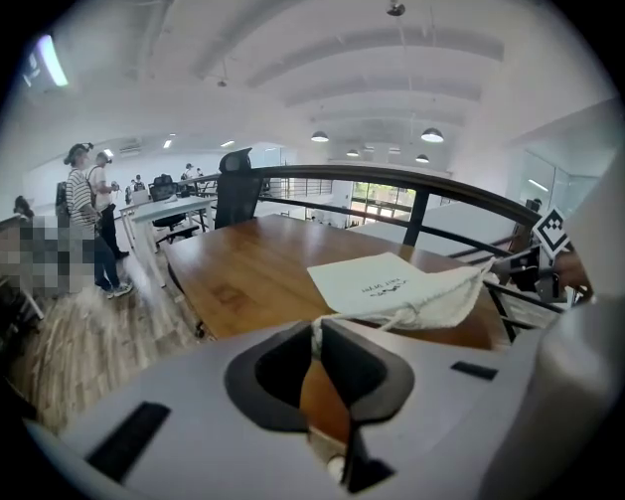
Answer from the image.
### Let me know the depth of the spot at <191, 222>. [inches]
approx. 83.0in

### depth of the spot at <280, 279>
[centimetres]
approx. 32.1cm

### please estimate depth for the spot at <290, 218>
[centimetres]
approx. 80.0cm

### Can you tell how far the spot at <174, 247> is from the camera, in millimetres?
approx. 426mm

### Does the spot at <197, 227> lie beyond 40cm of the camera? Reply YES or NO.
YES

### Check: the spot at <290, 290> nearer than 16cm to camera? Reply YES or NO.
NO

